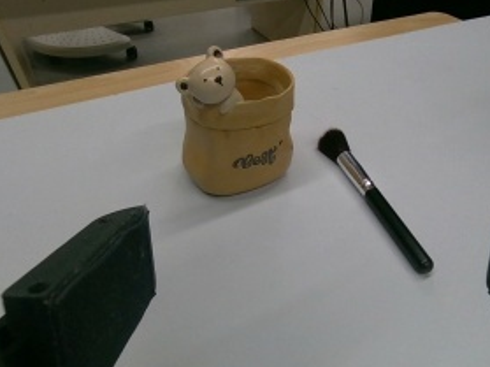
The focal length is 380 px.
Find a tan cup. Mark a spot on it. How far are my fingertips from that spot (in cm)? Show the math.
Where the fingertips would meet: pixel (314, 225), depth ≈ 11.4 cm
Tan cup: pixel (237, 146), depth ≈ 25.7 cm
Forward = object depth − fingertip depth = 25.7 − 11.4 = 14.3 cm
Right of the fingertips ≈ -3.9 cm
Down from the fingertips ≈ -4.4 cm
Straight-line distance = √(forward² + right² + down²) = √(14.3² + (-3.9)² + (-4.4)²) = 15.5 cm
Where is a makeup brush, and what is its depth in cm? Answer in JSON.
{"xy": [334, 148], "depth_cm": 32.0}
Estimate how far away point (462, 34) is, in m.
0.56
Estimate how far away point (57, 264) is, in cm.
6.8
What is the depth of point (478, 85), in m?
0.44
